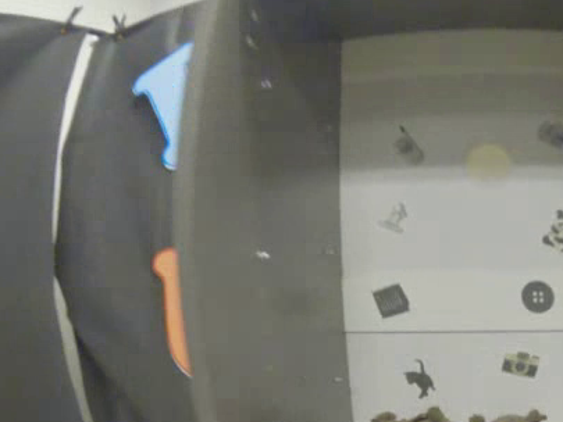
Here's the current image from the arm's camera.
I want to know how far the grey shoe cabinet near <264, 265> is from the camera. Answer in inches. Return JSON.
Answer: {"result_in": 14.0}
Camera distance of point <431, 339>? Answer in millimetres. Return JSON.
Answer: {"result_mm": 473}
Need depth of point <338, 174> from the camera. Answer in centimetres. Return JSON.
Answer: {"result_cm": 55.5}
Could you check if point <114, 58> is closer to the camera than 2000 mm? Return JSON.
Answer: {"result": true}
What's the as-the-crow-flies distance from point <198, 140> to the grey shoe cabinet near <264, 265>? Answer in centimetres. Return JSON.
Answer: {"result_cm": 12.6}
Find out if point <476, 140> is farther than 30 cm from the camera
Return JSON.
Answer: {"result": true}
